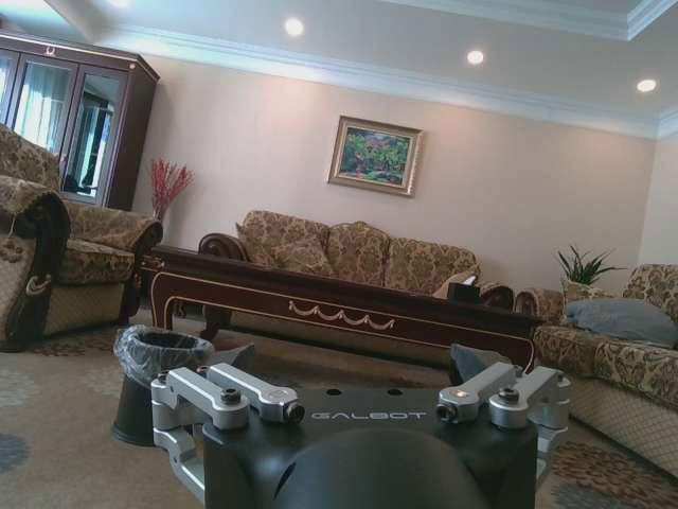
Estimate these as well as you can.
For pixel (58, 367) and pixel (314, 93), which is farther from the camera?
(A) pixel (58, 367)
(B) pixel (314, 93)
(B)
How far is the ceiling spotlights at (293, 28) from where the picture was taken?
(A) 11.6 feet
(B) 4.0 feet
(C) 6.8 feet
(A)
what depth is the black box at (463, 291) at
(A) 6.4 feet
(B) 13.2 feet
(C) 3.1 feet
(A)
Between pixel (407, 318) and the potted plant at (583, 267), what's closest to the camera?
(A) the potted plant at (583, 267)
(B) pixel (407, 318)
(B)
Of the two, pixel (613, 399) and pixel (428, 75), which one is farther back?
(A) pixel (428, 75)
(B) pixel (613, 399)
(A)
